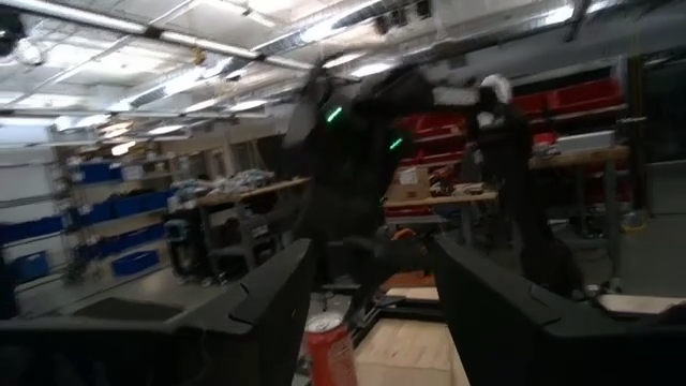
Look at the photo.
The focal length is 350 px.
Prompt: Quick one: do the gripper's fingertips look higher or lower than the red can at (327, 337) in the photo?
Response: Higher.

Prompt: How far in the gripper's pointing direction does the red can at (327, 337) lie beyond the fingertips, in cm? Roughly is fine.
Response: ~26 cm.

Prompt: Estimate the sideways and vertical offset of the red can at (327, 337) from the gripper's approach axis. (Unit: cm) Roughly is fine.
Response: Left 3 cm, down 27 cm.

